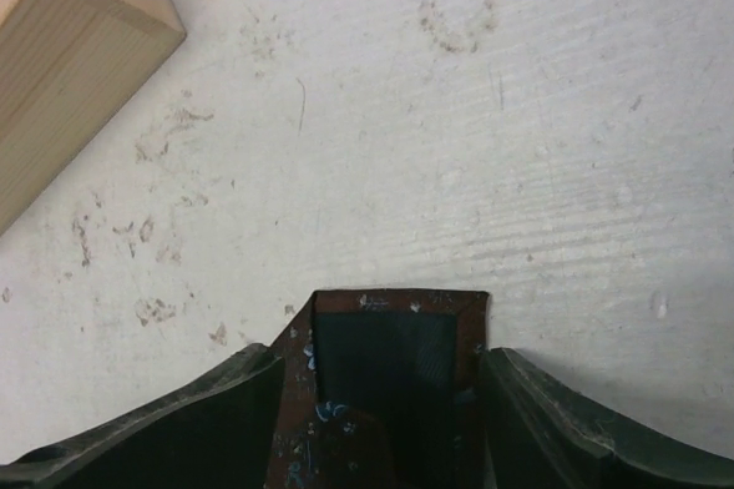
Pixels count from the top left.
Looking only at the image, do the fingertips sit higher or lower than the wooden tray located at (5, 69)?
lower
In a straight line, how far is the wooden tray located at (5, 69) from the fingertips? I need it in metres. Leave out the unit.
0.162
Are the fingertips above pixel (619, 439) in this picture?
yes
